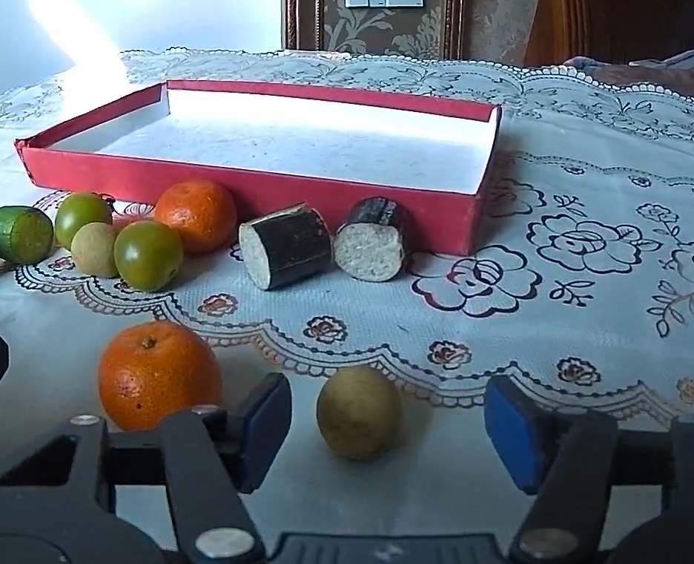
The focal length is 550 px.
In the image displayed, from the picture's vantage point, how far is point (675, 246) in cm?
28.2

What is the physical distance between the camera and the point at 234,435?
0.305ft

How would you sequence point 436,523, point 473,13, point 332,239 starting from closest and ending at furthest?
1. point 436,523
2. point 332,239
3. point 473,13

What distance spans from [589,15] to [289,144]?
1.092m

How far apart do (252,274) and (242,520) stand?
199 mm

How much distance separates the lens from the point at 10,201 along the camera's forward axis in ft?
1.129

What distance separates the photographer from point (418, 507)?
0.509 ft

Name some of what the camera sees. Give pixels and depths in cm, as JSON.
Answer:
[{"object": "red tray", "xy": [254, 192], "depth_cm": 28.6}, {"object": "tan round fruit", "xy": [359, 411], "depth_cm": 16.6}]

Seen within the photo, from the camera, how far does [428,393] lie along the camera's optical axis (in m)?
0.199

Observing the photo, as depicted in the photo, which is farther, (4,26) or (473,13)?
(473,13)

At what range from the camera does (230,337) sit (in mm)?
230

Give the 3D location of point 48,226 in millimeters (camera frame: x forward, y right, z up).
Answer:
(280, -170, 29)

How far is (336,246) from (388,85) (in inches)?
15.76

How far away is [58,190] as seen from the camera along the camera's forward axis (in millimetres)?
354

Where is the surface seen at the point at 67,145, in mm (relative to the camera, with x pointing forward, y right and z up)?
(383, -220, 102)

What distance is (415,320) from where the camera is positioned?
0.237m

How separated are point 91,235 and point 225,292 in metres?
0.077

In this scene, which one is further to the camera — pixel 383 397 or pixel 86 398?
pixel 86 398
